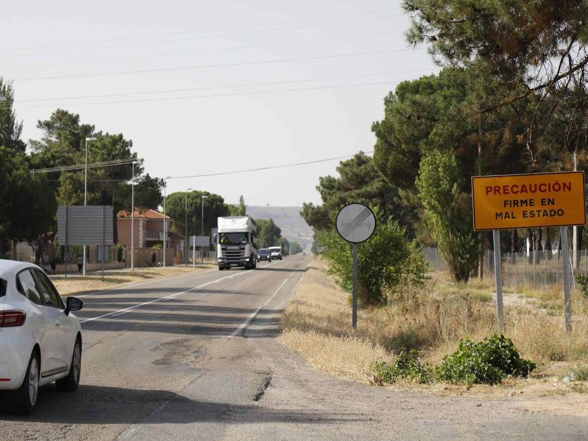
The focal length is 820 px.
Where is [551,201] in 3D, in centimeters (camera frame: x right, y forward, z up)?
(495, 1585, 37)

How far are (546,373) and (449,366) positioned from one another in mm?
1444

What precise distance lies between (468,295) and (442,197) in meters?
20.5

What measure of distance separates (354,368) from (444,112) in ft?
24.5

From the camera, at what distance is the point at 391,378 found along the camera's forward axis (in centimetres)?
1137

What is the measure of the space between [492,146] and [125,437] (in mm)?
12281

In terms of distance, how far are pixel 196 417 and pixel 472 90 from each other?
447 inches

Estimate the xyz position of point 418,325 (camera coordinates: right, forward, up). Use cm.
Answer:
(275, 1819, -232)

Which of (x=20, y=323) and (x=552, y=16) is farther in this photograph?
(x=552, y=16)

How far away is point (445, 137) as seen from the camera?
691 inches

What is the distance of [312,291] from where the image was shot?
34.5 meters

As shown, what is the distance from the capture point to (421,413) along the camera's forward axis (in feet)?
28.8

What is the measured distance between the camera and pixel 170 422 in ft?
26.0

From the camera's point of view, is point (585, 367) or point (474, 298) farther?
point (474, 298)

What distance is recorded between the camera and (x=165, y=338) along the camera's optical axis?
1694cm

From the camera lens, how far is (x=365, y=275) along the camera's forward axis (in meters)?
24.6

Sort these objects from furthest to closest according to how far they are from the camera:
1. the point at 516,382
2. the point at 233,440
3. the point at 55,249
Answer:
the point at 55,249
the point at 516,382
the point at 233,440

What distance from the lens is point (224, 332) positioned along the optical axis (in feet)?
61.7

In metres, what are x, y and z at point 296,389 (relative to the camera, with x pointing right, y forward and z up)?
(0.04, 10.62, -2.19)

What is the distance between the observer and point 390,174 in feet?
161

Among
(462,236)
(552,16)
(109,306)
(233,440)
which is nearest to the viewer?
(233,440)

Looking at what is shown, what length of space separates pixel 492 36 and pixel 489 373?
6.92 meters
